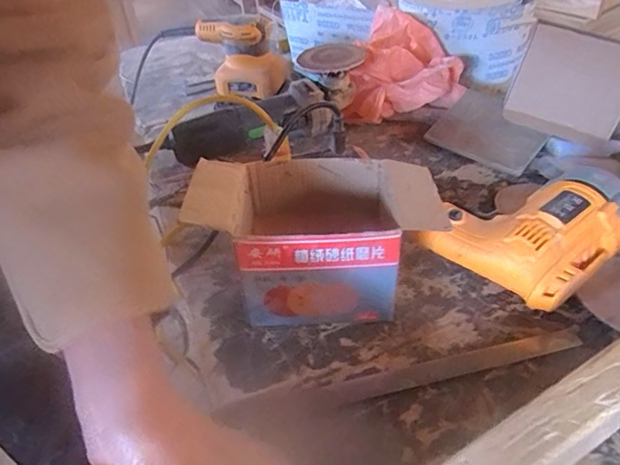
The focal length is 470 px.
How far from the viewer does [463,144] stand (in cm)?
60.7

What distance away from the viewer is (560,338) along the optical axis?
38.6 centimetres

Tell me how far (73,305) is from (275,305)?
0.181m

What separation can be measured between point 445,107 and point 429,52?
3.94 inches

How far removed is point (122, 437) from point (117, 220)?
114mm

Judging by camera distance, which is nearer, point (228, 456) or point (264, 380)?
point (228, 456)

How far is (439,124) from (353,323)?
35.9 centimetres

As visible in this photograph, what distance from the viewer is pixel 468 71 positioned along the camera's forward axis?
742 mm

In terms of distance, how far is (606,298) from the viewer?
0.407m

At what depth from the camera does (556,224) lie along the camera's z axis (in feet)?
1.299

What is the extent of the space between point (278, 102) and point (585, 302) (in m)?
0.442

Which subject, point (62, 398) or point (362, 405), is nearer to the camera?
point (362, 405)

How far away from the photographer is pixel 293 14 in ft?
2.704

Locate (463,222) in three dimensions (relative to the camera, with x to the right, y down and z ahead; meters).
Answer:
(0.142, -0.010, 0.428)

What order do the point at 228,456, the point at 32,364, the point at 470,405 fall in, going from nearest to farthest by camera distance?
the point at 228,456
the point at 470,405
the point at 32,364

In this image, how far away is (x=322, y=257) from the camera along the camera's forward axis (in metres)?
0.361

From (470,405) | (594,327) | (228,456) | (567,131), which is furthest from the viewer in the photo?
(567,131)

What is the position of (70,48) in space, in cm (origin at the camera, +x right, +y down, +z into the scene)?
(-13.9, -10.7, 27.3)

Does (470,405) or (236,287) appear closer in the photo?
(470,405)

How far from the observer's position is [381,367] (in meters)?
0.375

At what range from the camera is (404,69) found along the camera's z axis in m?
0.660

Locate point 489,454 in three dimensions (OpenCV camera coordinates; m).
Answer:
(0.098, 0.121, 0.252)

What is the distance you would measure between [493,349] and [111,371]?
293 mm
